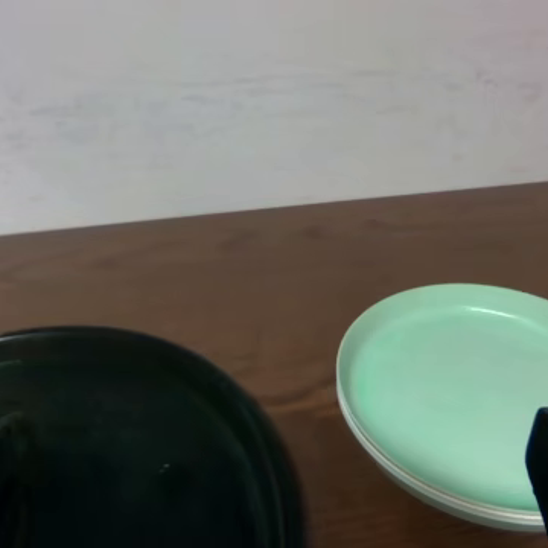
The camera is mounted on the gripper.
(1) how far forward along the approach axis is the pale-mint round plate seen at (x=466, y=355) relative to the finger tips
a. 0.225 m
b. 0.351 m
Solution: a. 0.225 m
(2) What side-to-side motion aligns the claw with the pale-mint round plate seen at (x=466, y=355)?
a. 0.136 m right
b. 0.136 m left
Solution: a. 0.136 m right
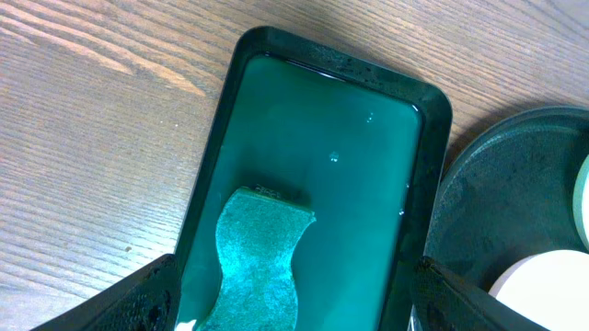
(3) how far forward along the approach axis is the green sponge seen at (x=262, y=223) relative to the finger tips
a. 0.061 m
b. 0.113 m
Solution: b. 0.113 m
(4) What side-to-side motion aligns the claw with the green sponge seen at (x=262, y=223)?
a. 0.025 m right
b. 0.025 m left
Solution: b. 0.025 m left
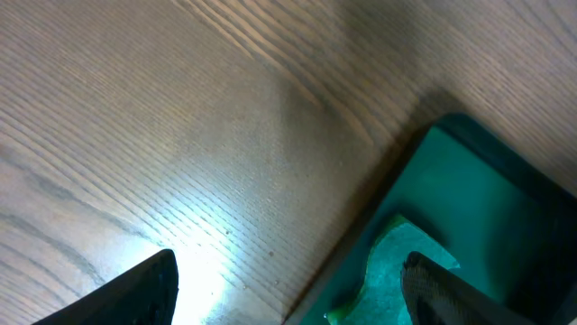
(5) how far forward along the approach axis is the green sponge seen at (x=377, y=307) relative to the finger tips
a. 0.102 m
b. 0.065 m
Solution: a. 0.102 m
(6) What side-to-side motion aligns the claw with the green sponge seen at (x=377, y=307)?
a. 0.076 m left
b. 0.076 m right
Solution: b. 0.076 m right
